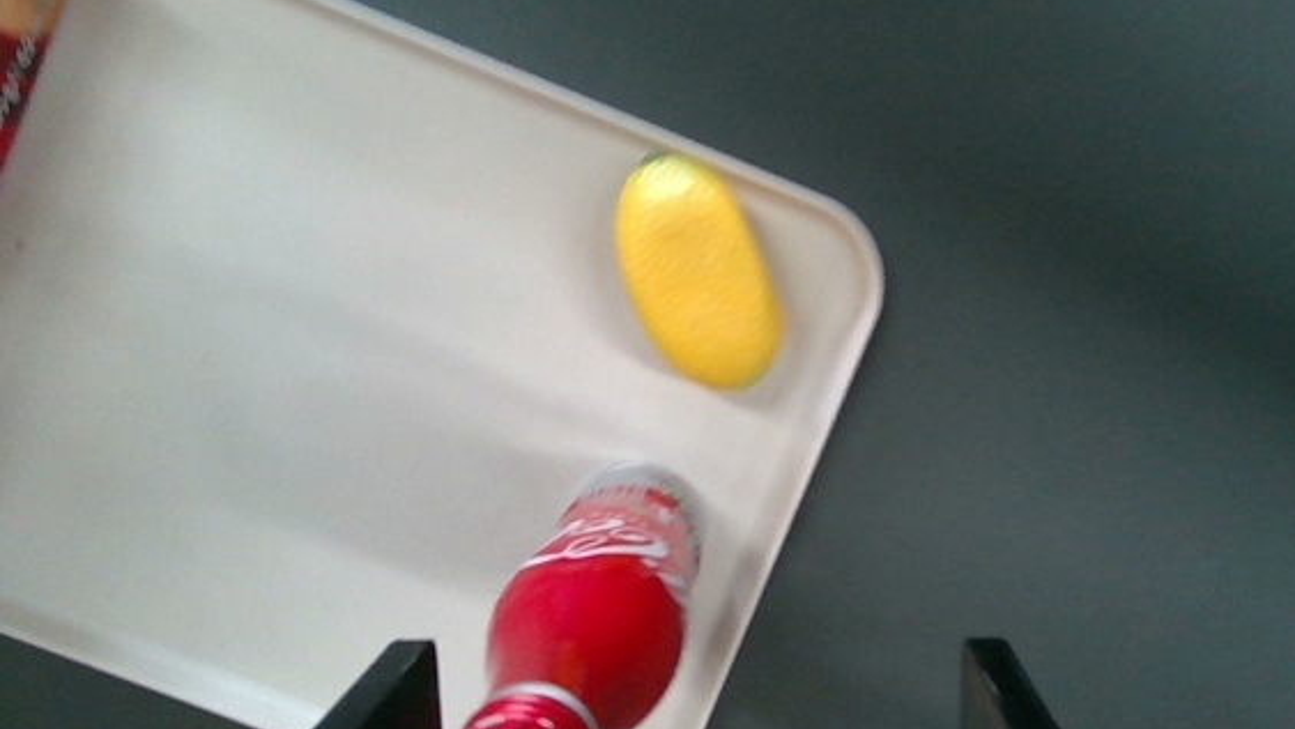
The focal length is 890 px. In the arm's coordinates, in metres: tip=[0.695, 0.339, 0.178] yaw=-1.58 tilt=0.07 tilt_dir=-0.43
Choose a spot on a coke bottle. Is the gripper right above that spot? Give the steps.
Coke bottle: at (580, 649)
Going straight down, the gripper lands at: (710, 458)
Offset right in the image ≈ -0.029 m
Offset up in the image ≈ -0.019 m
Image right, in the arm's axes = (cos(yaw), sin(yaw)) = (cos(-1.58), sin(-1.58)) = (-0.009, -1.000)
Image up, in the arm's axes = (-sin(yaw), cos(yaw)) = (1.000, -0.009)
Move = offset right × image right + offset up × image up = -0.029 × (-0.009, -1.000) + (-0.019) × (1.000, -0.009) = (-0.019, 0.029) m
New position = tip + move = (0.695, 0.339) + (-0.019, 0.029) = (0.676, 0.368) m
Length of the move = √((-0.019)² + 0.029²) = 0.035 m
Lined up (within 0.02 m)? 0.035 ≥ 0.02, so no
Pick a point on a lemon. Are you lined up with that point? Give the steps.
Lemon: at (698, 270)
Going straight down, the gripper lands at: (710, 458)
Offset right in the image ≈ -0.002 m
Offset up in the image ≈ 0.072 m
Image right, in the arm's axes = (cos(yaw), sin(yaw)) = (cos(-1.58), sin(-1.58)) = (-0.009, -1.000)
Image up, in the arm's axes = (-sin(yaw), cos(yaw)) = (1.000, -0.009)
Move = offset right × image right + offset up × image up = -0.002 × (-0.009, -1.000) + 0.072 × (1.000, -0.009) = (0.072, 0.001) m
New position = tip + move = (0.695, 0.339) + (0.072, 0.001) = (0.767, 0.340) m
Length of the move = √(0.072² + 0.001²) = 0.072 m
Lined up (within 0.02 m)? 0.072 ≥ 0.02, so no
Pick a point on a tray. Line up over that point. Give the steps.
Tray: at (274, 302)
Going straight down, the gripper lands at: (710, 458)
Offset right in the image ≈ -0.165 m
Offset up in the image ≈ 0.065 m
Image right, in the arm's axes = (cos(yaw), sin(yaw)) = (cos(-1.58), sin(-1.58)) = (-0.009, -1.000)
Image up, in the arm's axes = (-sin(yaw), cos(yaw)) = (1.000, -0.009)
Move = offset right × image right + offset up × image up = -0.165 × (-0.009, -1.000) + 0.065 × (1.000, -0.009) = (0.066, 0.164) m
New position = tip + move = (0.695, 0.339) + (0.066, 0.164) = (0.761, 0.503) m
Length of the move = √(0.066² + 0.164²) = 0.177 m
Lined up to begin with (within 0.02 m)? 0.177 ≥ 0.02, so no
